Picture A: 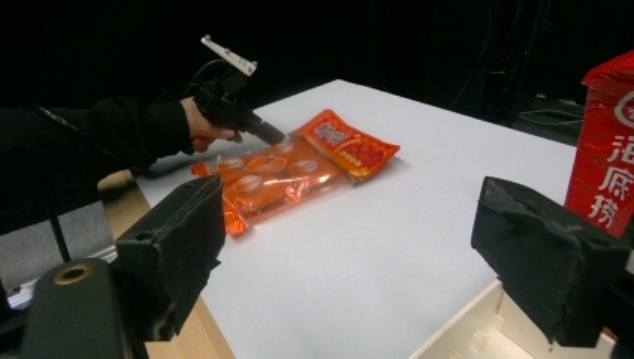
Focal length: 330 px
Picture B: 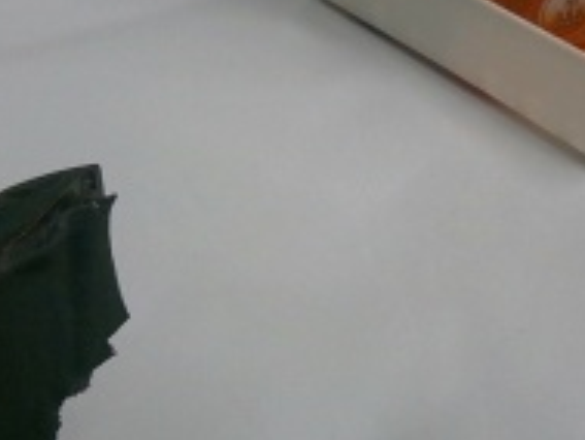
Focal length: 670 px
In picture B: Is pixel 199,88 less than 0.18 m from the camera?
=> No
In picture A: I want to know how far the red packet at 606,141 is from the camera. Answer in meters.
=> Roughly 0.193 m from the viewpoint.
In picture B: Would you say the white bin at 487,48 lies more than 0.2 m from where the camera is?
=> Yes
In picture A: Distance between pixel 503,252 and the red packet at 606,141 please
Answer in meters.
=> approx 0.172 m
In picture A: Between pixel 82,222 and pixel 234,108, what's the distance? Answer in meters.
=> Just about 1.434 m.
